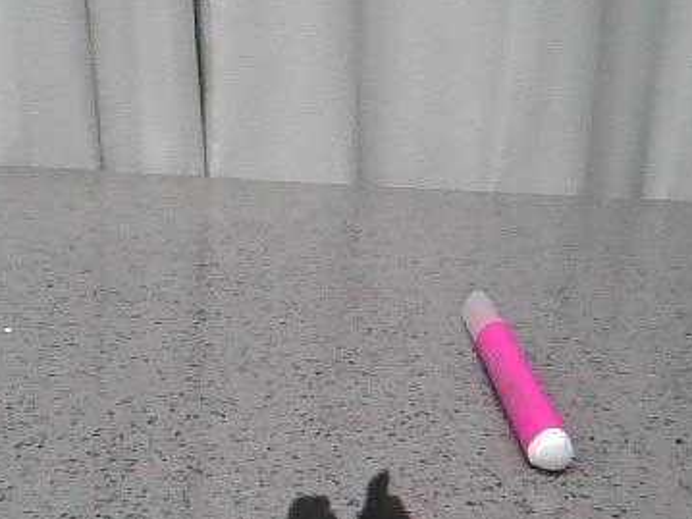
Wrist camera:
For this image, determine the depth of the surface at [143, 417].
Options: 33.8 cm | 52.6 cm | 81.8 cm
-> 33.8 cm
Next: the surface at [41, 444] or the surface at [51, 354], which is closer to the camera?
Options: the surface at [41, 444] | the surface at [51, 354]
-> the surface at [41, 444]
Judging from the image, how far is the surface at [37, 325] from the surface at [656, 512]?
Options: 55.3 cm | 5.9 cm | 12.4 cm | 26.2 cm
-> 26.2 cm
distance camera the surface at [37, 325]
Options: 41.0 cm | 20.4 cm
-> 41.0 cm
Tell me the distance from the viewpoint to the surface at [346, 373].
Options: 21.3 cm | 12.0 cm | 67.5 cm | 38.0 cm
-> 38.0 cm
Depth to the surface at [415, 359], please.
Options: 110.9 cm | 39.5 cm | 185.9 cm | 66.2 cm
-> 39.5 cm
